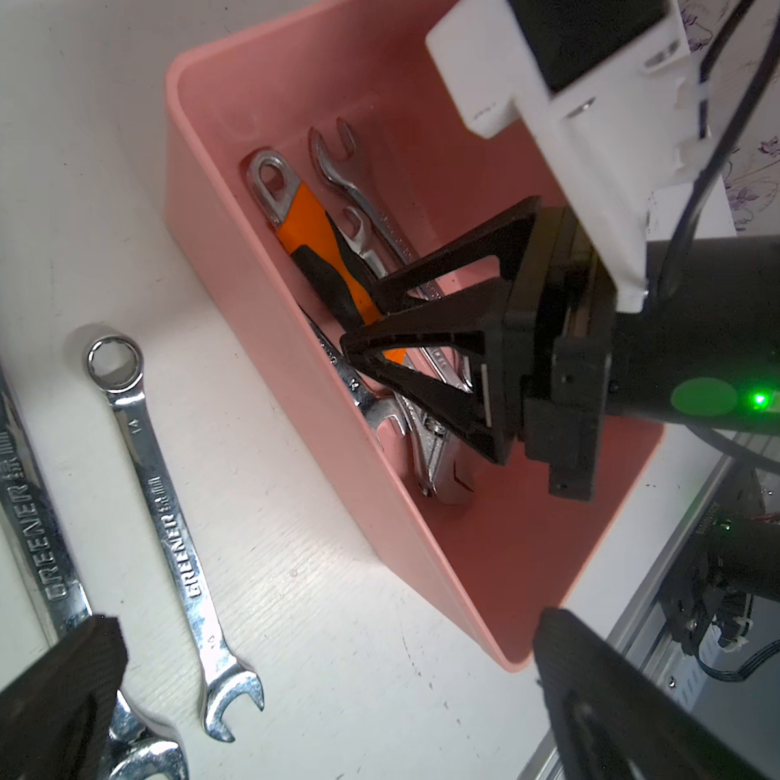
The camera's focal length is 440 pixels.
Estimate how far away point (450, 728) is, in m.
0.264
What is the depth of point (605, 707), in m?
0.072
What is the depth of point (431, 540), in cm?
15.6
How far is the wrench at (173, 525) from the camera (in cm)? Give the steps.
Physical size ≈ 16.1 cm
Edge pixels: (111, 335), (231, 701)
Apparent size = √((231 - 111)² + (701 - 335)²) = 385 px
Depth = focal length · physical size / apparent size = 440 · 16.1 / 385 = 18.4 cm
